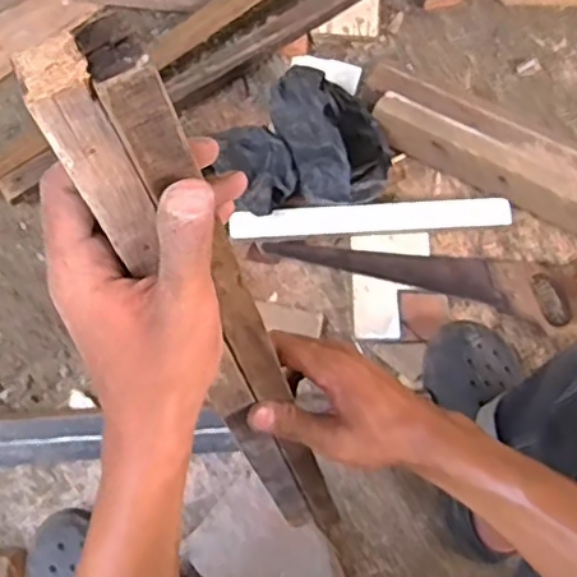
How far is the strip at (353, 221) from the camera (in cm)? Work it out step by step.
Endpoints: (228, 226), (512, 211)
Real span: about 36.6 cm
Span in pixels = sqrt((512 - 228)^2 + (226 - 211)^2) = 284 px
Focal length: about 740 px
Distance = focal length * real span / span in pixels = 740 * 36.6 / 284 = 95.4 cm
